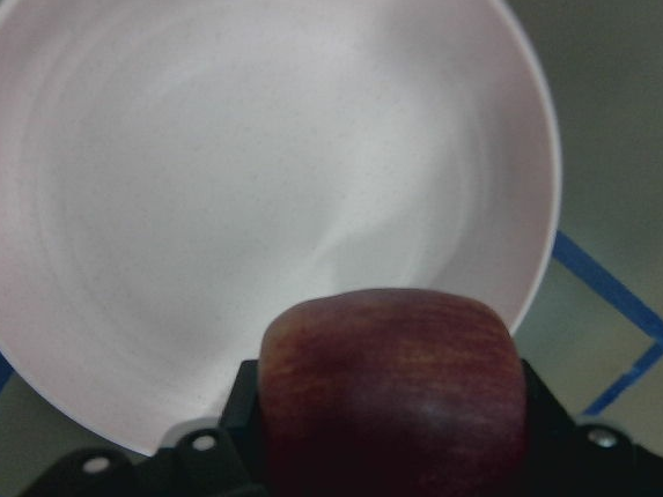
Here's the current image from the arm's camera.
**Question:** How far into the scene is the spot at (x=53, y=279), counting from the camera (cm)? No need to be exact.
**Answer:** Its depth is about 19 centimetres.

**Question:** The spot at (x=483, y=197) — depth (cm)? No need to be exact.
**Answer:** I'd estimate 20 centimetres.

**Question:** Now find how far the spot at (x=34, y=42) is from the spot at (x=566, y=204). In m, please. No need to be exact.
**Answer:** I'd say 0.20 metres.

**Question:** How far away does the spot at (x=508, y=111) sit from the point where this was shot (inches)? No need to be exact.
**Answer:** Approximately 7 inches.

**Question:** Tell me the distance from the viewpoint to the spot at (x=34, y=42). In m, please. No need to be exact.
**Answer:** The camera is 0.16 metres from the spot at (x=34, y=42).

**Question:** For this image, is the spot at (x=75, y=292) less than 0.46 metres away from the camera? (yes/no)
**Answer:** Yes

